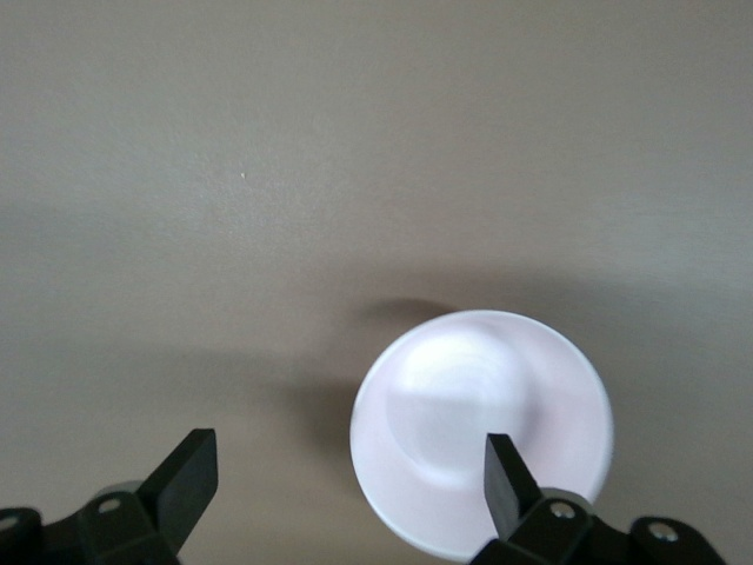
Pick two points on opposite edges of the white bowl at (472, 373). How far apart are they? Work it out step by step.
True span ≈ 12.7 cm
Edges: (359, 482), (594, 371)
Apparent span = √((594 − 359)² + (482 − 371)²) = 260 px
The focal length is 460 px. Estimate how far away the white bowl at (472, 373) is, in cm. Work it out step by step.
Depth = focal length × true span / apparent span = 460 × 12.7 / 260 = 22.5 cm
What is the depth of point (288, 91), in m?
0.237
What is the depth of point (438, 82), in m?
0.237
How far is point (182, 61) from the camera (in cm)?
23.5
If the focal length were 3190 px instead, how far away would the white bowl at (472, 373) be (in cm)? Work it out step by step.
Depth = focal length × true span / apparent span = 3190 × 12.7 / 260 = 155.8 cm
